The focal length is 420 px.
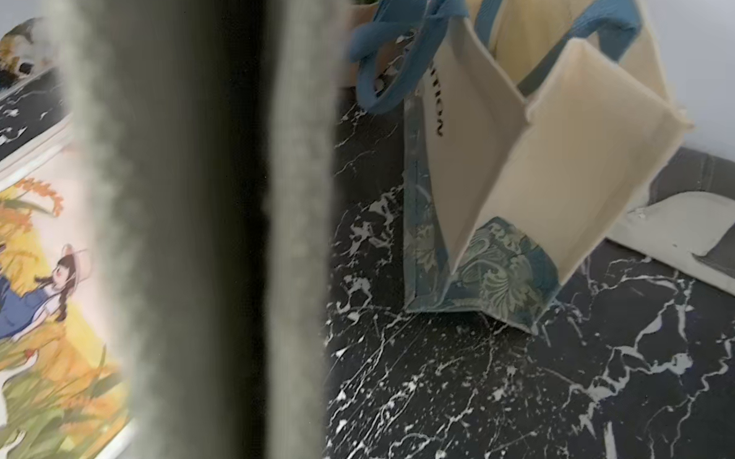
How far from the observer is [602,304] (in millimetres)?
428

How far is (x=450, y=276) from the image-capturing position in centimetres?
32.8

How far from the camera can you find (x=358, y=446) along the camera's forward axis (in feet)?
1.152

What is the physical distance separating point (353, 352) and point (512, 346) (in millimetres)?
134

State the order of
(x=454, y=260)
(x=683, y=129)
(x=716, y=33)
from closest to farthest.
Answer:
(x=683, y=129) < (x=454, y=260) < (x=716, y=33)

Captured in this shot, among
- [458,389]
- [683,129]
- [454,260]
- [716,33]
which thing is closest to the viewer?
[683,129]

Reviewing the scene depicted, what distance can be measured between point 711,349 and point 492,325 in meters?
0.166

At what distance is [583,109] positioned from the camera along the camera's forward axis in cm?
22.3

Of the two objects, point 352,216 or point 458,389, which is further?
point 352,216

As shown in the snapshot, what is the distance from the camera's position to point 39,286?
13.44 inches

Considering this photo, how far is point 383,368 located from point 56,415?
0.266 m

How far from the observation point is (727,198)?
1.544 ft

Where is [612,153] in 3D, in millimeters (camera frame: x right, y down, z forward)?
(114, -36, 229)

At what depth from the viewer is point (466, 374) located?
0.387m

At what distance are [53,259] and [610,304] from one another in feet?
1.688

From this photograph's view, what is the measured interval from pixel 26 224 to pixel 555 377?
50.8 cm

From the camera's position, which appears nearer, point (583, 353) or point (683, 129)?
point (683, 129)

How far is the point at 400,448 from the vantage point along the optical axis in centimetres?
35.6

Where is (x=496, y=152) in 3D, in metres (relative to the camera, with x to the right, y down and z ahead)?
(0.063, -0.038, 0.231)

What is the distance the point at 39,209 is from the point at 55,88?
21.9 cm

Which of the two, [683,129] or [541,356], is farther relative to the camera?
[541,356]

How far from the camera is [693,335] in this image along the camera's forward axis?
42.4 centimetres

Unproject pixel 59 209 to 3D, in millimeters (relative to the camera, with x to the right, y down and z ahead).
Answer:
(-324, -17, 380)
